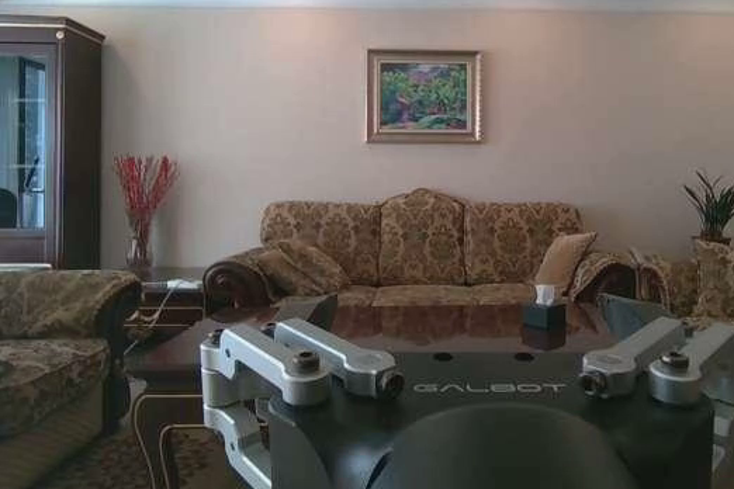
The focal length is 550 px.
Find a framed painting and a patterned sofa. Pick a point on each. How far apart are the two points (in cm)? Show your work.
Framed painting: pixel (423, 94), depth: about 386.9 cm
Patterned sofa: pixel (421, 245), depth: about 352.6 cm
Difference across the image: about 101.4 cm
Depth difference = 386.9 - 352.6 = 34.3 cm
Straight-line distance = sqrt(difference across the image^2 + depth difference^2) = sqrt(101.4^2 + 34.3^2) = 107.0 cm
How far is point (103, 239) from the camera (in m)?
3.761
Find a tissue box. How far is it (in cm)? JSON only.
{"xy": [546, 312], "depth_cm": 206.4}
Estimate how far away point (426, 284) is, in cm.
347.1
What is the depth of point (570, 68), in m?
3.926
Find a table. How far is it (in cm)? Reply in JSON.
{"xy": [421, 326], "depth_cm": 215.4}
